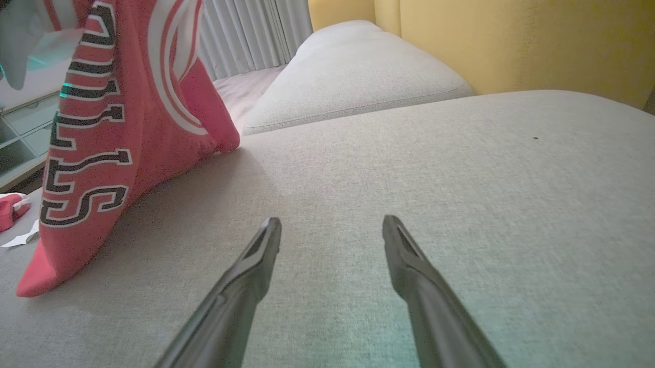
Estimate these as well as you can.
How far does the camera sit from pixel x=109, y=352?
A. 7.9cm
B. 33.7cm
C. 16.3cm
C
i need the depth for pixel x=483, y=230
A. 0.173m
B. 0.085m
A
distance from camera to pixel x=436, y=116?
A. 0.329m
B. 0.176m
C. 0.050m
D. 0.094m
A
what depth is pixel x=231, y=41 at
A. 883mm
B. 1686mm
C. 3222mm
C
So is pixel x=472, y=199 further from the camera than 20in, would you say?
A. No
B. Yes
A
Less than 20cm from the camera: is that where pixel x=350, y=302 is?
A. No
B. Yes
B
